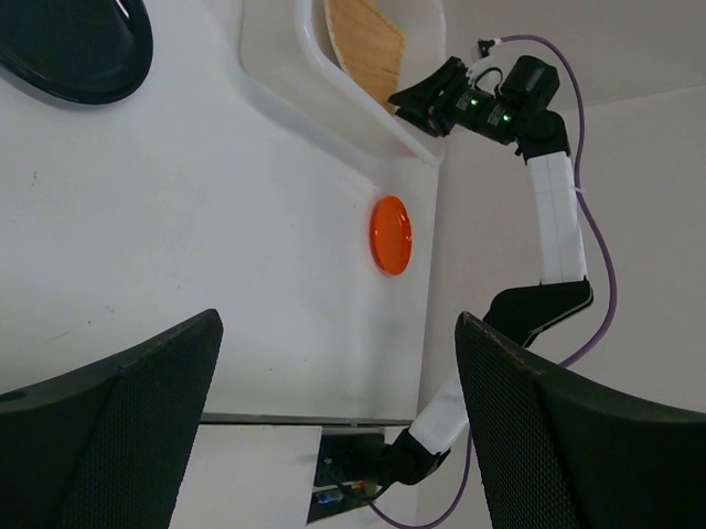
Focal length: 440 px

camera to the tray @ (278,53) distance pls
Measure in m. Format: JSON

{"answer_m": 0.471}

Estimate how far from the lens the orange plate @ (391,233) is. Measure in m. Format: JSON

{"answer_m": 0.829}

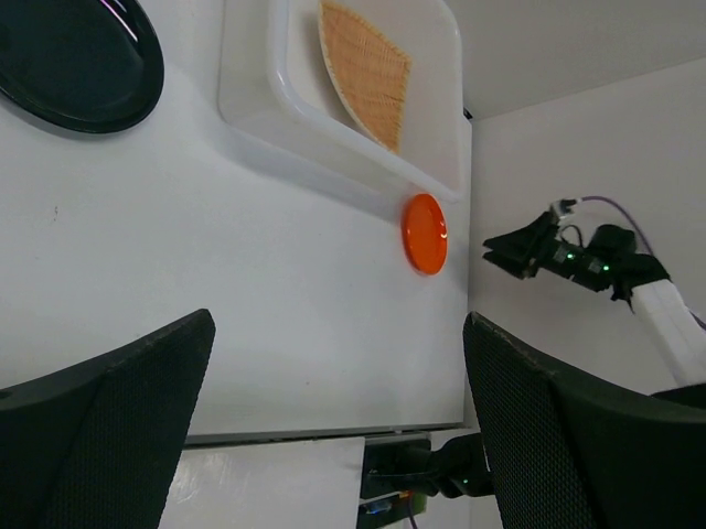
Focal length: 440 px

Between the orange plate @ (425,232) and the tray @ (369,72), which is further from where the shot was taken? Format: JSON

{"answer": "orange plate"}

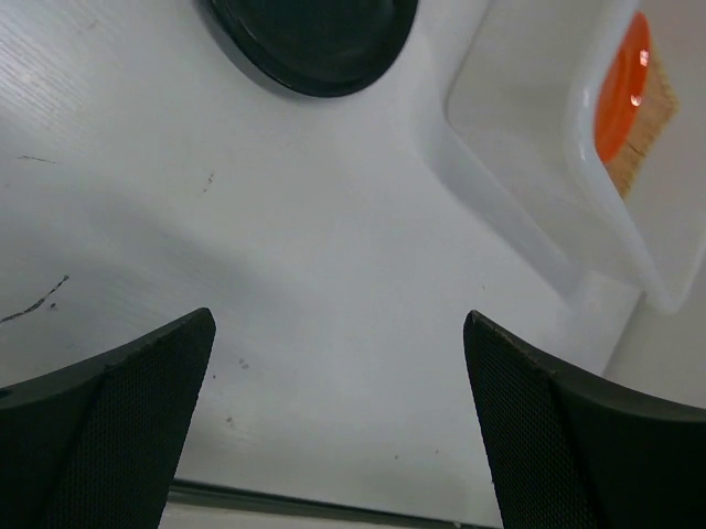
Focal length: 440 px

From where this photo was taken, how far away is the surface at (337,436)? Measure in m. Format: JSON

{"answer_m": 0.359}

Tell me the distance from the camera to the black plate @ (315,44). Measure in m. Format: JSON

{"answer_m": 0.238}

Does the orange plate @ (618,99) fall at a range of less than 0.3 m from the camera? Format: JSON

{"answer": false}

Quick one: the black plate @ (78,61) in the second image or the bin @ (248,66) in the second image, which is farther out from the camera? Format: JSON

{"answer": "bin"}

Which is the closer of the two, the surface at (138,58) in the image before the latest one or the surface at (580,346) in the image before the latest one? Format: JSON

{"answer": "surface at (138,58) in the image before the latest one"}

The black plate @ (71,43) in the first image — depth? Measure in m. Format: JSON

{"answer_m": 0.344}

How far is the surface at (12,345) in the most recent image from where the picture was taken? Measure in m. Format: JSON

{"answer_m": 0.199}

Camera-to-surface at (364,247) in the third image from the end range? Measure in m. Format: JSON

{"answer_m": 0.757}

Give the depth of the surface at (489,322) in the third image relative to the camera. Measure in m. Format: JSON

{"answer_m": 0.131}

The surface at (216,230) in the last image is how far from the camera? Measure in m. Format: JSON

{"answer_m": 0.247}

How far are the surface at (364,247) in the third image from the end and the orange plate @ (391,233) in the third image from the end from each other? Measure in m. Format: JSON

{"answer_m": 0.095}

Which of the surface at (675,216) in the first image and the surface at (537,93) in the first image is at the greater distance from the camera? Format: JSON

{"answer": "surface at (675,216) in the first image"}

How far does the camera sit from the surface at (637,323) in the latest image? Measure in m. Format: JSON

{"answer_m": 0.797}

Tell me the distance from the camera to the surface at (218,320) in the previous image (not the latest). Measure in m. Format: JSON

{"answer_m": 0.440}

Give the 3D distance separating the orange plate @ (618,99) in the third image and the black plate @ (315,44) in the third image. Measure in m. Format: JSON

{"answer_m": 0.395}

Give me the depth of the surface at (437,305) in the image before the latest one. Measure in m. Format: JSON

{"answer_m": 0.833}

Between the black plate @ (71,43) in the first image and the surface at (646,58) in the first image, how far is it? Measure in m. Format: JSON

{"answer_m": 0.941}

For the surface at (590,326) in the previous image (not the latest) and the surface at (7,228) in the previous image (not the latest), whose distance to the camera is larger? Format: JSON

{"answer": "surface at (590,326) in the previous image (not the latest)"}

